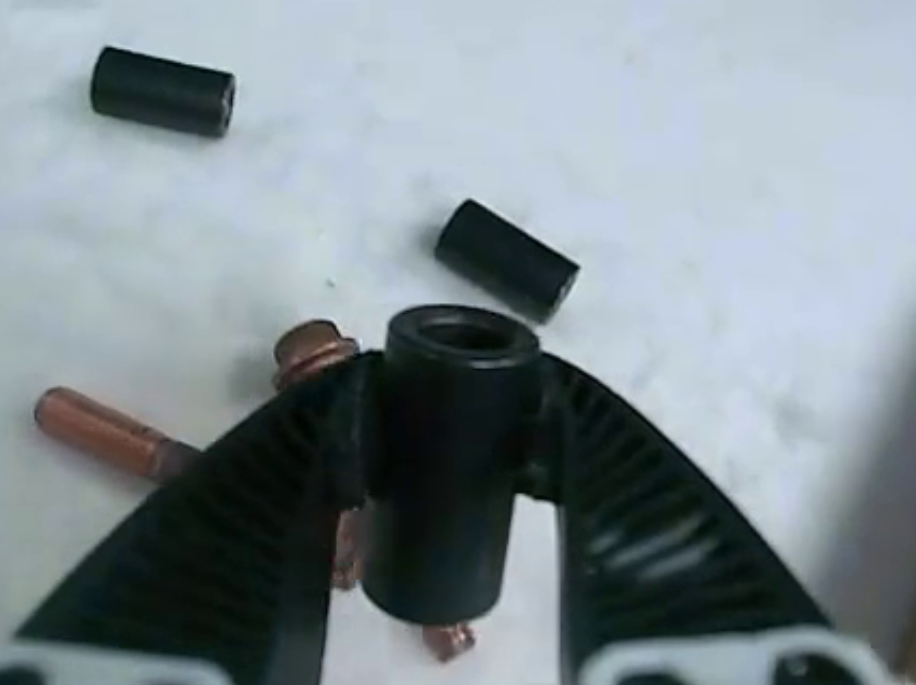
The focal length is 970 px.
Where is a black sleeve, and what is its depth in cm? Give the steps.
Pixel: (453, 472)
Edge pixels: (405, 622), (479, 309)
Size in pixels = √((479 - 405)² + (622 - 309)²) = 322 px
True size ≈ 4.1 cm
Distance from the camera = focal length × true size / size in pixels = 970 × 4.1 / 322 = 12.4 cm
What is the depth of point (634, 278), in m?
0.261
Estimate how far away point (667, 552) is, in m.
0.093
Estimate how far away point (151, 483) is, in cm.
19.7
